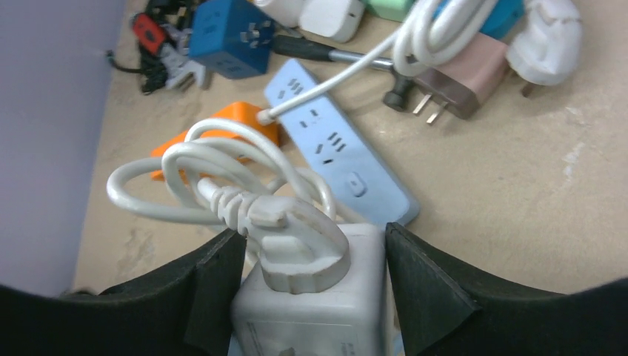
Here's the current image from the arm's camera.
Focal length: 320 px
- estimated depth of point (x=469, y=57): 193 mm.
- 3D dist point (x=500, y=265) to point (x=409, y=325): 120 mm.
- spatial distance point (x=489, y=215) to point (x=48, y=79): 685 mm.
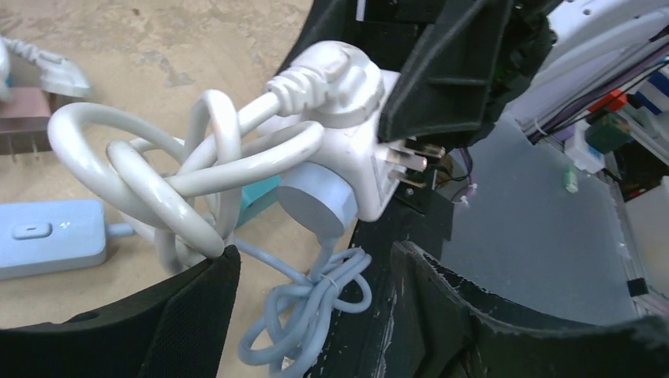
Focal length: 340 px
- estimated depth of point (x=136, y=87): 335 mm.
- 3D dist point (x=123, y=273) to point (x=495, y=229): 456 mm.
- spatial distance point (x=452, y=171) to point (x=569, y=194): 329 mm.
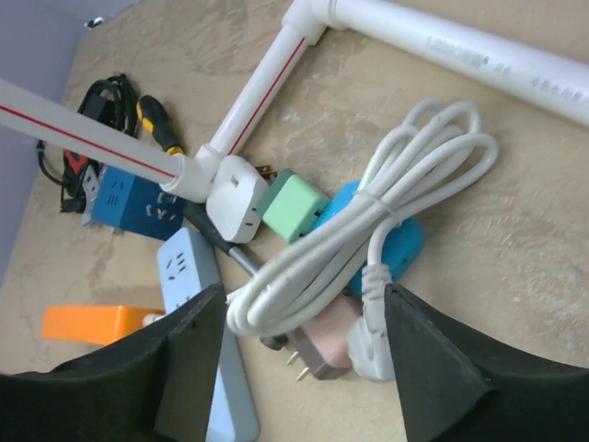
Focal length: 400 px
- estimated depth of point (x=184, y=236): 337 mm.
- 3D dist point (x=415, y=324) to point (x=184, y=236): 263 mm.
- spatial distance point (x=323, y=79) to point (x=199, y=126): 151 mm.
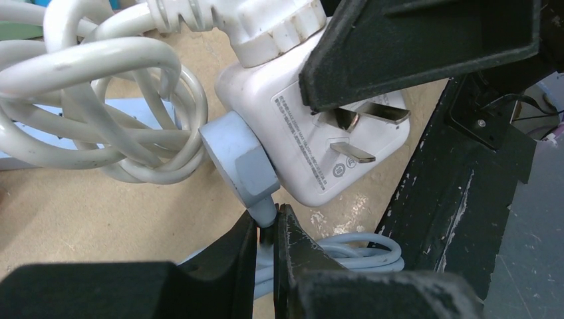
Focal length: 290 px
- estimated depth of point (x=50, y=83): 68 mm.
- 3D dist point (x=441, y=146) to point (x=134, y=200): 305 mm.
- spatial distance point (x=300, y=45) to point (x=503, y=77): 338 mm.
